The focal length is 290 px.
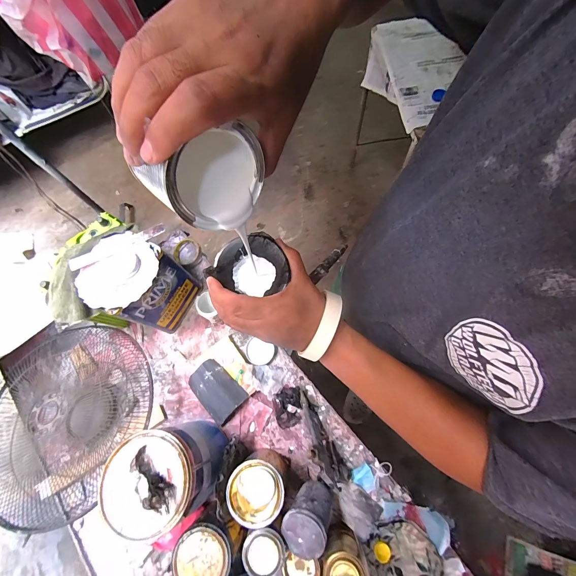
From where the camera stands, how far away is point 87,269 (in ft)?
1.895

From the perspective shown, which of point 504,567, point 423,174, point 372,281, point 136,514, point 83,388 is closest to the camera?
point 423,174

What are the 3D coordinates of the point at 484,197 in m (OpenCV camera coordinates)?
(0.163, -0.075, 0.239)

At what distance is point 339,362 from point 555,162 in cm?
24.7

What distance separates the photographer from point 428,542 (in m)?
0.569

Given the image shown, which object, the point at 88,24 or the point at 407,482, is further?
the point at 407,482

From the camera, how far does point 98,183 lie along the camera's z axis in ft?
6.391

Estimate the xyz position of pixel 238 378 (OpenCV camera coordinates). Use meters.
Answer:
(-0.124, 0.228, 0.727)

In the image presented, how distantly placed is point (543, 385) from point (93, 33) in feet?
4.145

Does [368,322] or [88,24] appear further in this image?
[88,24]

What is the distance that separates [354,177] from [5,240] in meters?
2.177

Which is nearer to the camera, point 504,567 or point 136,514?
point 136,514

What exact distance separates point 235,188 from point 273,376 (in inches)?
22.39

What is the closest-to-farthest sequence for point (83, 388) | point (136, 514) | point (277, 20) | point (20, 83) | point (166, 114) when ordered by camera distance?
point (166, 114)
point (277, 20)
point (136, 514)
point (83, 388)
point (20, 83)

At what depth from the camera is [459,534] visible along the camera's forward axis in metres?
1.147

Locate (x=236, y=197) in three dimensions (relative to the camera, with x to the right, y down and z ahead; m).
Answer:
(-0.038, -0.067, 0.213)

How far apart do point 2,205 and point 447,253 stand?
272.8 cm

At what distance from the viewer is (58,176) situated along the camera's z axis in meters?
1.279

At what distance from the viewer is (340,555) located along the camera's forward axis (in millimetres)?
499

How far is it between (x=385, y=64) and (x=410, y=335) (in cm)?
117.6

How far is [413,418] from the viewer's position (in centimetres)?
31.9

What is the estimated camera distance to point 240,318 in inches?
11.37

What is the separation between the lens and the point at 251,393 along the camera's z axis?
0.703 m
